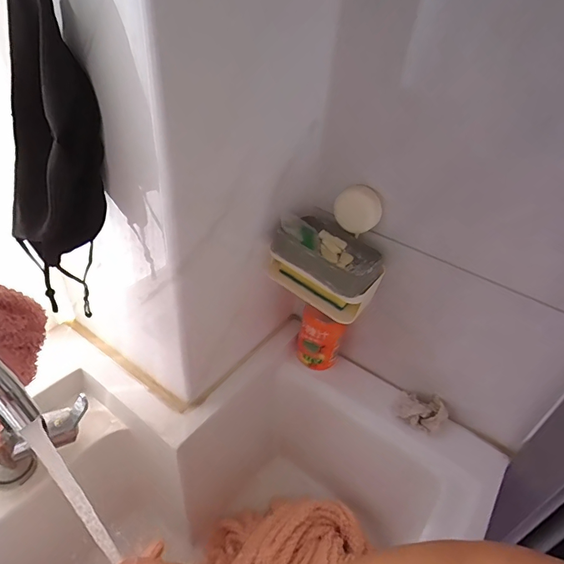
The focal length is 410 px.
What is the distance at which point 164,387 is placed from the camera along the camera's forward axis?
539 millimetres

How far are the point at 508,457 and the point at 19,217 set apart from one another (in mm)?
632

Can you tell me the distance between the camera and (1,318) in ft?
0.947

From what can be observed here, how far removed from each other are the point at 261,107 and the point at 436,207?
0.801 ft

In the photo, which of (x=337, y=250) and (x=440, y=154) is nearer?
(x=440, y=154)

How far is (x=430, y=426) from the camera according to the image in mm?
539

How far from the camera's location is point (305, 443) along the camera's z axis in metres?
0.692

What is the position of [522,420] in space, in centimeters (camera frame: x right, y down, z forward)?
(30.0, 17.3, 50.8)

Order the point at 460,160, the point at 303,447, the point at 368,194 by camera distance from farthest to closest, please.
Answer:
the point at 303,447
the point at 368,194
the point at 460,160

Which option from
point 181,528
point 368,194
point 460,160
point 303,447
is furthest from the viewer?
point 303,447

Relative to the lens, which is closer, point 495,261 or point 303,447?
point 495,261

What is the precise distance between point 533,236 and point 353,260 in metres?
0.187

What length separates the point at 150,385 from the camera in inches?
21.56

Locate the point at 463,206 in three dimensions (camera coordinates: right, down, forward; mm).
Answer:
(188, -79, 422)

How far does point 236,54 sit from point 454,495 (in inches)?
24.23

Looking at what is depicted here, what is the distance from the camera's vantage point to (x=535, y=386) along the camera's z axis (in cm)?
47.8

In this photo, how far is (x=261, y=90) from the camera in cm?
49.9

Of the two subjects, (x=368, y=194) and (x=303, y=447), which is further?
(x=303, y=447)

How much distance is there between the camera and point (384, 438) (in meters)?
0.556

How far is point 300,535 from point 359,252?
1.224ft

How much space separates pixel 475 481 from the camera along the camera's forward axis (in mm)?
505

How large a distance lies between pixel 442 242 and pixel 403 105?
15.3cm

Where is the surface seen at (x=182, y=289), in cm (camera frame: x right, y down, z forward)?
(-10.1, 0.8, 41.4)
